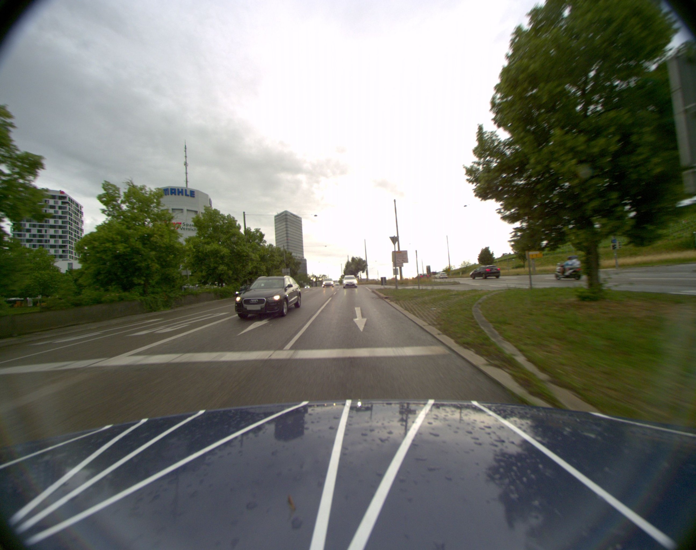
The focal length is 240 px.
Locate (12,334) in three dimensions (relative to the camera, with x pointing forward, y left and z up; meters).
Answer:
(8.60, 11.85, -2.00)

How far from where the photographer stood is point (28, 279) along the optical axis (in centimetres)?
926

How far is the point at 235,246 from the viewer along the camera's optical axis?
81.9 ft

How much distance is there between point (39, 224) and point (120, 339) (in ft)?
23.1

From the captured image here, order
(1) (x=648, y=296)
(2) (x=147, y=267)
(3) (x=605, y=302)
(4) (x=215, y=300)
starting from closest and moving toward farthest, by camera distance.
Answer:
(3) (x=605, y=302)
(1) (x=648, y=296)
(2) (x=147, y=267)
(4) (x=215, y=300)

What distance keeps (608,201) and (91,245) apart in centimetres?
2016

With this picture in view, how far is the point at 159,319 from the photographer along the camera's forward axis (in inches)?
492

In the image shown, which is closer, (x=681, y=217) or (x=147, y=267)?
(x=681, y=217)

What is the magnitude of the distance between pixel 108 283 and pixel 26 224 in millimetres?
7209

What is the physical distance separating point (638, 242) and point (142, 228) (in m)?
22.0

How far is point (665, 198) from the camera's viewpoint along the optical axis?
573 cm

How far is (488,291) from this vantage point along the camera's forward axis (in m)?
13.7

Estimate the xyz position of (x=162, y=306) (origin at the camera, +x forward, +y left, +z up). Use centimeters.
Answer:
(1519, 1162, -180)

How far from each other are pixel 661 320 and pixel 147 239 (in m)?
21.4

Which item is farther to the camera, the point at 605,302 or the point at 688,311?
the point at 605,302

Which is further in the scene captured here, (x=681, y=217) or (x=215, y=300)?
(x=215, y=300)

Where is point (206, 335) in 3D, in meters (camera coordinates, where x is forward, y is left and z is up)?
(7.46, 4.37, -1.75)

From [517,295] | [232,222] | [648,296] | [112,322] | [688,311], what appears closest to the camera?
[688,311]

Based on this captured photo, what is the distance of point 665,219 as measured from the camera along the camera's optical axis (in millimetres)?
5787

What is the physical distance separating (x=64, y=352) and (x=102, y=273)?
9.92 metres

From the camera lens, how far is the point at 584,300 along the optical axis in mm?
7346

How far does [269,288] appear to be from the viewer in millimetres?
11891

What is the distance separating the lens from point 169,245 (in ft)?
50.8
